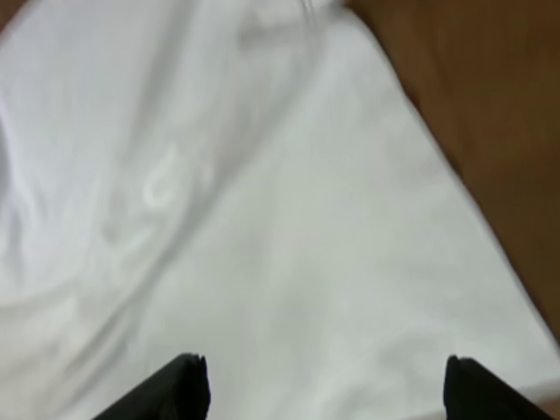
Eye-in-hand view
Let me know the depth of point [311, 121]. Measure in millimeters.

272 mm.

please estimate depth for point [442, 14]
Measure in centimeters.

22.5 cm.

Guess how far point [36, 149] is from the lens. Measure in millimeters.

389 mm.

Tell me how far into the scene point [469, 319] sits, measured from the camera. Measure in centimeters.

25.1 cm.

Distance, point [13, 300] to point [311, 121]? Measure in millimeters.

351 mm.

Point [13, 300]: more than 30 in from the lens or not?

No.

